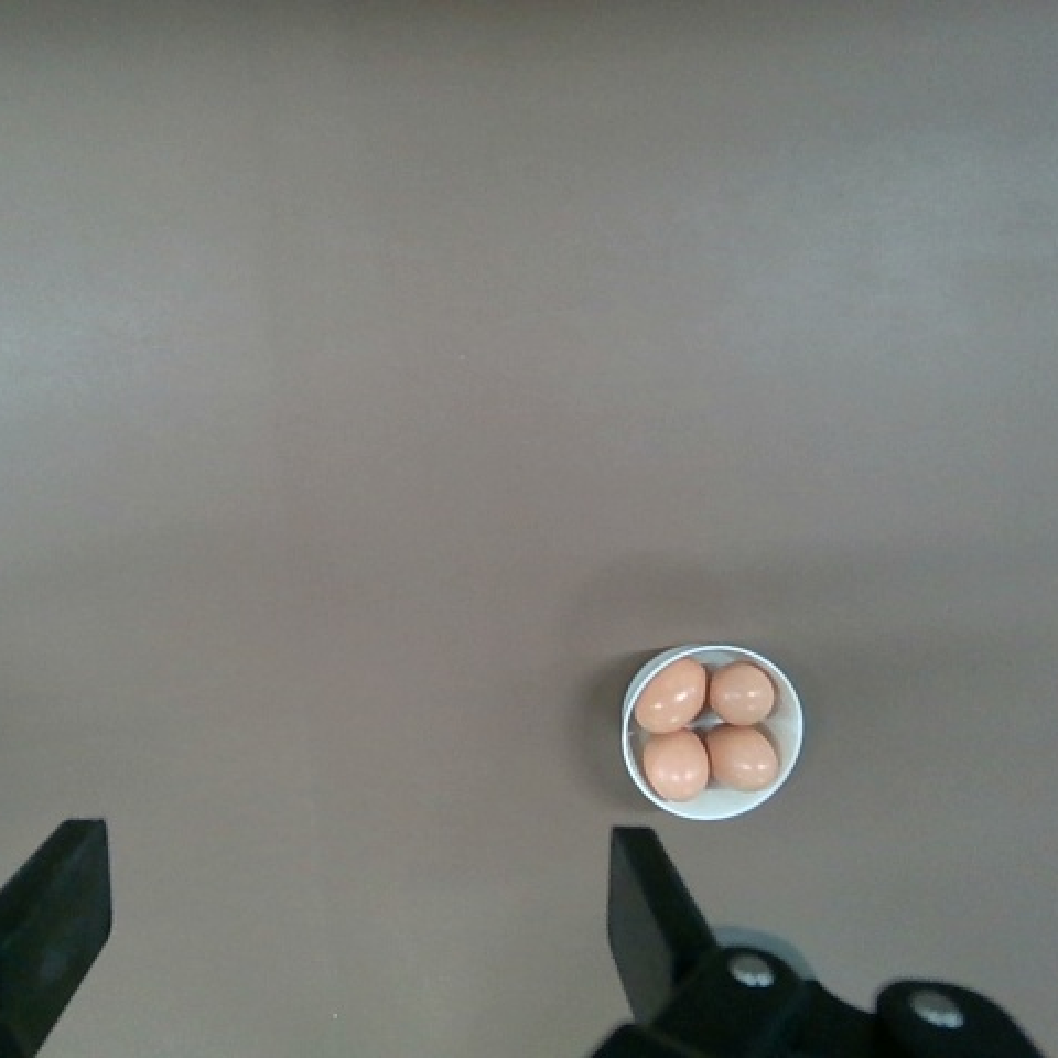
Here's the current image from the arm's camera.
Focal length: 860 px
Would a 7.4in slot accommodate the white bowl widthwise? Reply YES or NO.
Answer:
YES
Would a 0.7in slot accommodate the orange-brown egg at pixel [741, 754] widthwise? Reply YES or NO.
Answer:
NO
i need the depth for the orange-brown egg at pixel [741, 754]
Answer:
About 21.7in.
